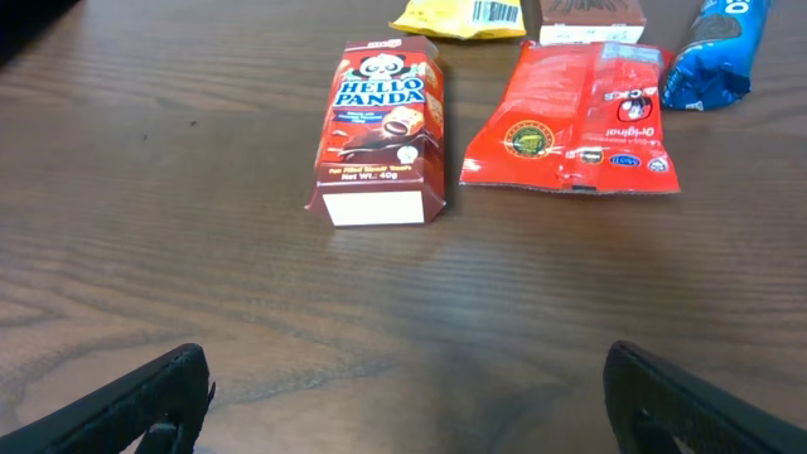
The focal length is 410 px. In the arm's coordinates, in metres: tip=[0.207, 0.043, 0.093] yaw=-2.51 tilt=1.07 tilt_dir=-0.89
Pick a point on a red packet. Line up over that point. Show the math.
Red packet: at (580, 120)
Where the gripper would land: (423, 447)
Error right in the image: about 0.098 m
Error up in the image: about 0.159 m
Image right, in the arm's axes = (cos(yaw), sin(yaw)) = (cos(-2.51), sin(-2.51)) = (-0.807, -0.590)
Image up, in the arm's axes = (-sin(yaw), cos(yaw)) = (0.590, -0.807)
Move = error right * image right + error up * image up = 0.098 * (-0.807, -0.590) + 0.159 * (0.590, -0.807) = (0.015, -0.186) m
Target = tip + move = (0.207, 0.043) + (0.015, -0.186) = (0.222, -0.143) m
Distance to move = sqrt(0.015^2 + (-0.186)^2) = 0.187 m
Already lined up (within 0.02 m)? 0.187 >= 0.02, so no
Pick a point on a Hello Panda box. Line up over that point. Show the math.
Hello Panda box: at (383, 126)
Where the gripper would land: (423, 447)
Error right in the image: about -0.015 m
Error up in the image: about 0.154 m
Image right, in the arm's axes = (cos(yaw), sin(yaw)) = (cos(-2.51), sin(-2.51)) = (-0.807, -0.590)
Image up, in the arm's axes = (-sin(yaw), cos(yaw)) = (0.590, -0.807)
Move = error right * image right + error up * image up = -0.015 * (-0.807, -0.590) + 0.154 * (0.590, -0.807) = (0.103, -0.115) m
Target = tip + move = (0.207, 0.043) + (0.103, -0.115) = (0.310, -0.072) m
Distance to move = sqrt(0.103^2 + (-0.115)^2) = 0.154 m
Already lined up (within 0.02 m)? 0.154 >= 0.02, so no
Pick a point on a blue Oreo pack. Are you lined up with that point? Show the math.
Blue Oreo pack: at (713, 37)
Where the gripper would land: (423, 447)
Error right in the image: about 0.196 m
Error up in the image: about 0.224 m
Image right, in the arm's axes = (cos(yaw), sin(yaw)) = (cos(-2.51), sin(-2.51)) = (-0.807, -0.590)
Image up, in the arm's axes = (-sin(yaw), cos(yaw)) = (0.590, -0.807)
Move = error right * image right + error up * image up = 0.196 * (-0.807, -0.590) + 0.224 * (0.590, -0.807) = (-0.026, -0.296) m
Target = tip + move = (0.207, 0.043) + (-0.026, -0.296) = (0.181, -0.253) m
Distance to move = sqrt((-0.026)^2 + (-0.296)^2) = 0.297 m
Lined up (within 0.02 m)? 0.297 >= 0.02, so no
